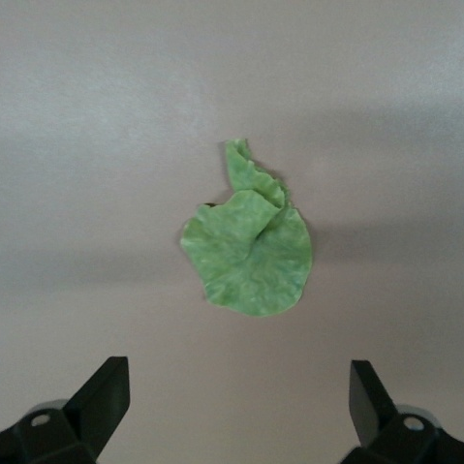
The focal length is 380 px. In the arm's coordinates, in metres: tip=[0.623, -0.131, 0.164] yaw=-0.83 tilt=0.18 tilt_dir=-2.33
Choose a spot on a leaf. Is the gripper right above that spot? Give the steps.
Leaf: at (248, 247)
Where the gripper would land: (248, 260)
Gap right in the picture ≈ 0.001 m
Gap up in the picture ≈ 0.013 m
Picture right, in the arm's axes = (cos(yaw), sin(yaw)) = (cos(-0.83), sin(-0.83)) = (0.675, -0.738)
Picture up, in the arm's axes = (-sin(yaw), cos(yaw)) = (0.738, 0.675)
Move = gap right × picture right + gap up × picture up = 0.001 × (0.675, -0.738) + 0.013 × (0.738, 0.675) = (0.010, 0.008) m
New position = tip + move = (0.623, -0.131) + (0.010, 0.008) = (0.633, -0.123) m
Distance to move = √(0.010² + 0.008²) = 0.013 m
Lined up (within 0.02 m)? 0.013 < 0.02, so yes
